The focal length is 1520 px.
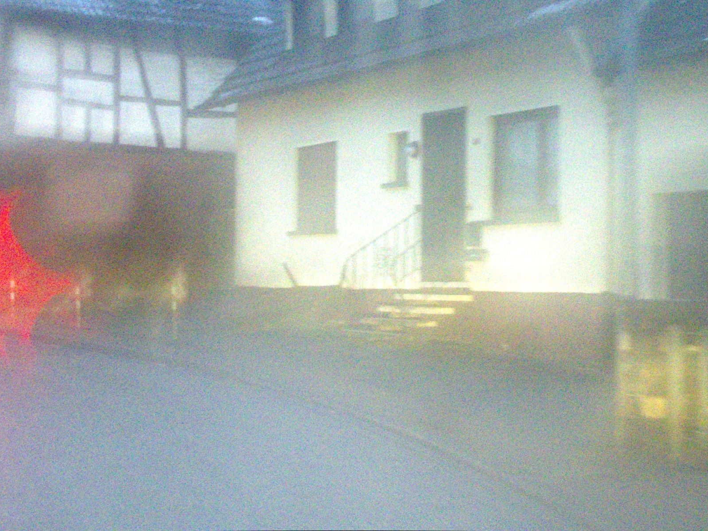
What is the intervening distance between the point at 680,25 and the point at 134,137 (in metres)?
12.9

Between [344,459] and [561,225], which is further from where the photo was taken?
[561,225]

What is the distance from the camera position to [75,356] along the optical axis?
18.6 metres

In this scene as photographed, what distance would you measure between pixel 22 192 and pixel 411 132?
305 inches

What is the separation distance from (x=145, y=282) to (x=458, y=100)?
8.69 meters

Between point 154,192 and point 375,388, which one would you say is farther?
point 154,192

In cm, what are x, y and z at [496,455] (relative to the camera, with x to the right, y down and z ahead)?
(95, 127, 1014)

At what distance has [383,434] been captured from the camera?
456 inches

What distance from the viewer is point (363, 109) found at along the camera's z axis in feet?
74.2

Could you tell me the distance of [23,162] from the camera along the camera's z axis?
25.6 meters

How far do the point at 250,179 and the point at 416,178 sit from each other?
23.0ft

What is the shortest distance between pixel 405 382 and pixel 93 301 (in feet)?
27.7

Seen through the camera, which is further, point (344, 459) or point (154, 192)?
point (154, 192)

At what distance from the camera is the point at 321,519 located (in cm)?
827

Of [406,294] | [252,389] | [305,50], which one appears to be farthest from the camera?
[305,50]

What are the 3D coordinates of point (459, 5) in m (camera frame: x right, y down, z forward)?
(1.39, -3.41, 20.01)

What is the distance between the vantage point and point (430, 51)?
20.4 m

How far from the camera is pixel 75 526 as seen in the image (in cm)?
799

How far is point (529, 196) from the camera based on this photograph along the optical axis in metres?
19.2

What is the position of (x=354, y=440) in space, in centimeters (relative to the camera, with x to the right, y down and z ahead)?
(0, 127, 1109)

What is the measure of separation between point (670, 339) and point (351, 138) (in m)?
13.3

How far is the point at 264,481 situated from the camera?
9.61 m

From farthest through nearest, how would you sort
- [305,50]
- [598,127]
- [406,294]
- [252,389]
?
[305,50] → [406,294] → [598,127] → [252,389]
